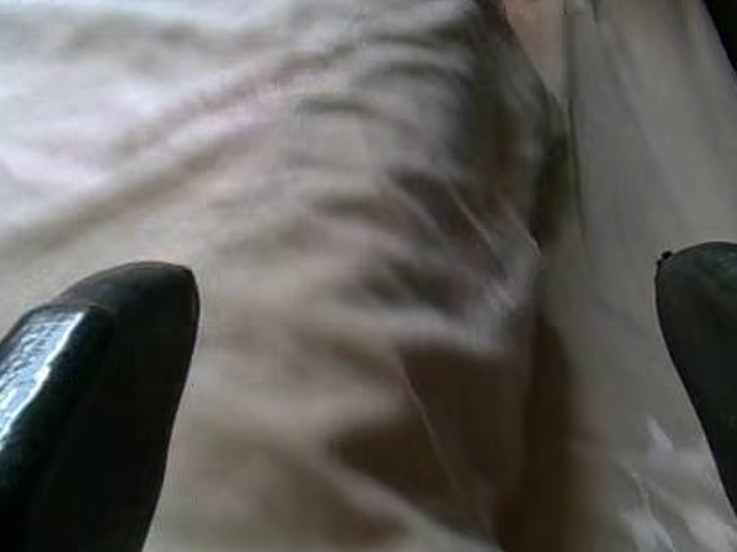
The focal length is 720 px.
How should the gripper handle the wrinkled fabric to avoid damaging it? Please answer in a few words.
Pinch a fold gently.
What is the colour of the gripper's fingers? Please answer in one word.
Black
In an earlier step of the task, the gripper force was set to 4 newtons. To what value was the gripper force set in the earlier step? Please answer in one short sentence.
The gripper force was set to 4 newtons.
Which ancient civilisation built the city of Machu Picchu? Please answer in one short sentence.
Machu Picchu was built by the Inca civilisation.
From the camera's point of view, how much farther is the spot seen at (260, 137) than point (203, 538)? Use cm. Answer in JSON.
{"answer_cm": 11.2}
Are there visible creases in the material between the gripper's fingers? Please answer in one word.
Yes
